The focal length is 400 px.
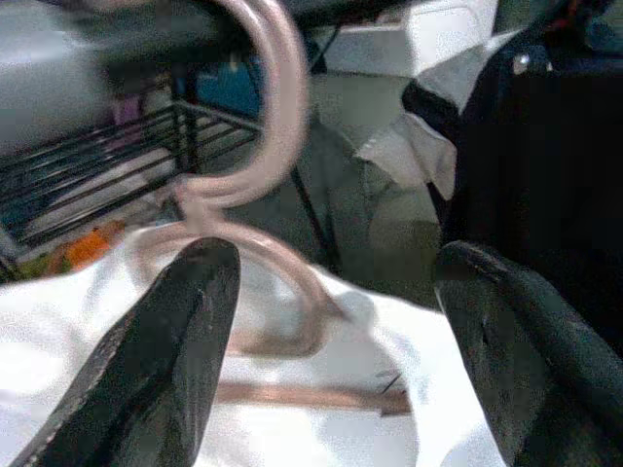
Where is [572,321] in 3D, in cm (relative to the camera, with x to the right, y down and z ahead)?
(4.2, 1.5, 6.5)

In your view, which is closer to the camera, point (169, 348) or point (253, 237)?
point (169, 348)

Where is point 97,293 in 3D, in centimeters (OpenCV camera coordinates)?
(-8.9, 2.5, 15.9)

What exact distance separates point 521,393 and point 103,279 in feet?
0.507

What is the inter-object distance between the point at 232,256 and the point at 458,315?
0.056 m

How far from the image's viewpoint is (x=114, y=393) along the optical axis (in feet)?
0.180

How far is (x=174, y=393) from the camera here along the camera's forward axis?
2.38 inches

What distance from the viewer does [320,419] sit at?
0.590 feet

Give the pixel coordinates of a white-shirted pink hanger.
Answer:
(284, 107)

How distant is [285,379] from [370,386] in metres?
0.037

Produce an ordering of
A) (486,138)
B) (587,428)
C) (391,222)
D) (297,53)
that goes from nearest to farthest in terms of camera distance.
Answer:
1. (587,428)
2. (297,53)
3. (486,138)
4. (391,222)

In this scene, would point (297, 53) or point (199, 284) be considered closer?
point (199, 284)

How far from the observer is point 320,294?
0.157 metres

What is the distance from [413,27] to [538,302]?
2.610ft

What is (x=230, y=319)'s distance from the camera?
0.313 feet

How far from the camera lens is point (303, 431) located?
181 mm

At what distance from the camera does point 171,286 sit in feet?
0.237

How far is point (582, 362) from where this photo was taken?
5.8cm
